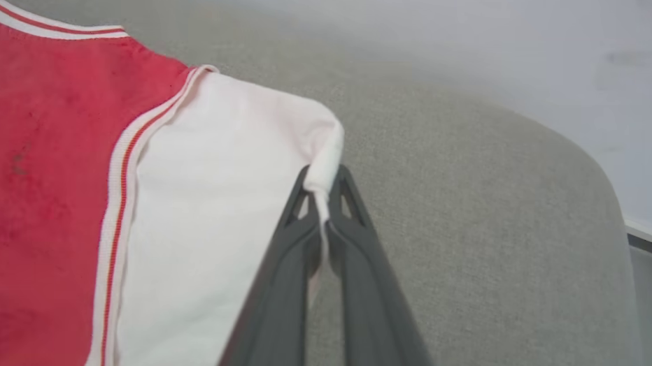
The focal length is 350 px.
Q1. What's the front-to-back distance from pixel x=206, y=58 to pixel x=292, y=17, relative to the camera? Give it in m. Roughly is fine.
A1. approximately 0.18 m

Q2. In this picture, how far from the camera is pixel x=421, y=52? Give it in m. Roughly is fine.
A2. approximately 0.46 m

Q3. Compared with pixel x=482, y=332, is pixel x=608, y=249 farther from the camera? True or false?
A3. true

Q4. depth from camera for pixel x=471, y=145
Give it in m. Roughly is fine.
A4. approximately 0.31 m

